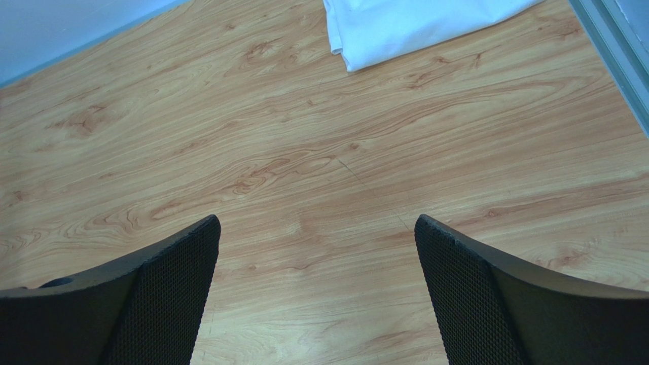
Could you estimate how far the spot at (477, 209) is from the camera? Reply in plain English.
The depth is 32.2 cm.
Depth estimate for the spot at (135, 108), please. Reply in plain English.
Roughly 50.0 cm.
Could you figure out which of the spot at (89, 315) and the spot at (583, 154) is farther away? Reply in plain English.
The spot at (583, 154) is the more distant one.
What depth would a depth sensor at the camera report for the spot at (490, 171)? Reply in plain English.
The camera is 32.7 cm from the spot at (490, 171).
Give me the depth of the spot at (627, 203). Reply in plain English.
I'd say 28.7 cm.
